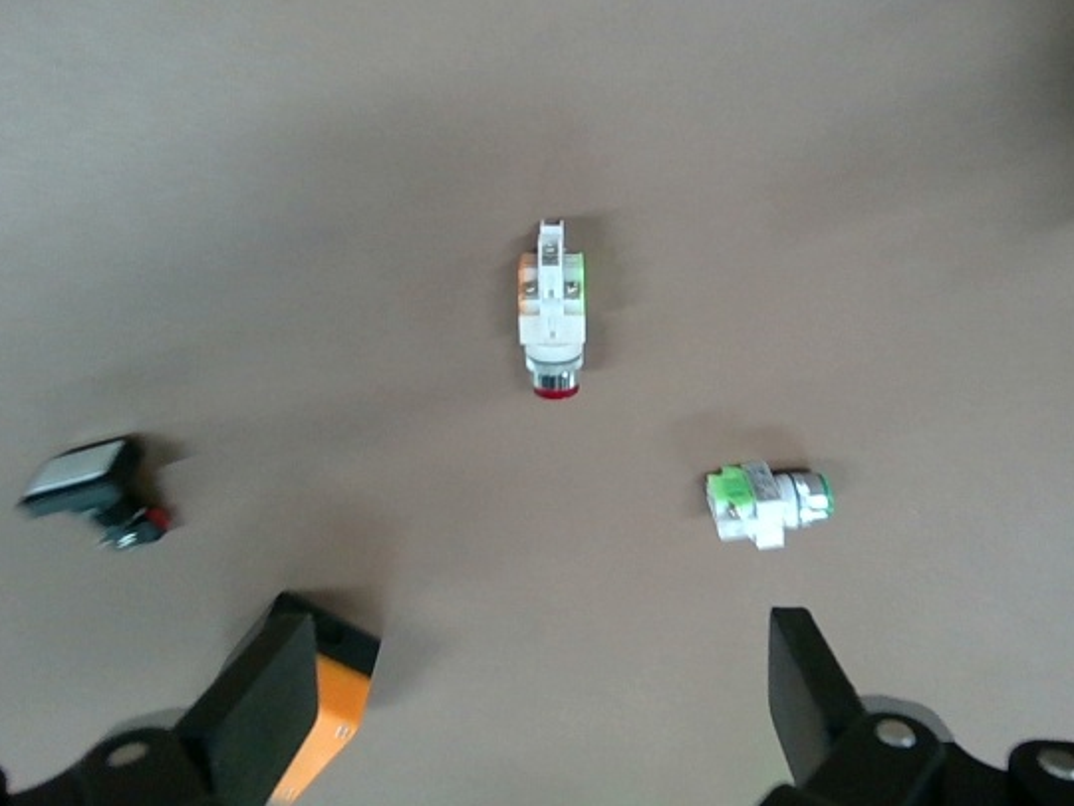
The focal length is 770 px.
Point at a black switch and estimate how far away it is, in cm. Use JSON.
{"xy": [90, 485], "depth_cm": 38.0}
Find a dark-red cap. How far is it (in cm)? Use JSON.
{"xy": [556, 394], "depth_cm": 37.2}
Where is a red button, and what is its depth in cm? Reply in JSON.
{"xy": [554, 330], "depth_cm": 35.3}
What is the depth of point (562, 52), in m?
0.33
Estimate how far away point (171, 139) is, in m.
0.34
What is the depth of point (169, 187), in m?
0.35
